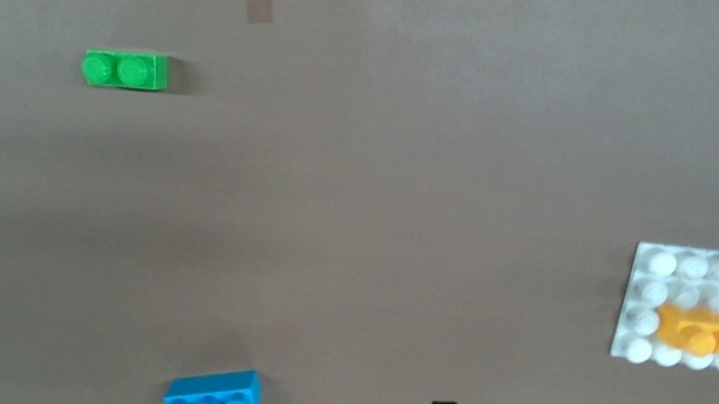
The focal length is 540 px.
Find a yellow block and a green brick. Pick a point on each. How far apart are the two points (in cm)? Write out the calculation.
Yellow block: at (698, 330), depth ≈ 50.8 cm
Green brick: at (113, 68), depth ≈ 48.0 cm
Gap in the image plane ≈ 60.1 cm
Depth gap = 50.8 − 48.0 = 2.8 cm
Straight-line distance = √(gap in the image plane² + depth gap²) = √(60.1² + 2.8²) = 60.2 cm
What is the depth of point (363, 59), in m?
0.509
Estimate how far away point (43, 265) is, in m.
0.572
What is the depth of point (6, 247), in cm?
56.9
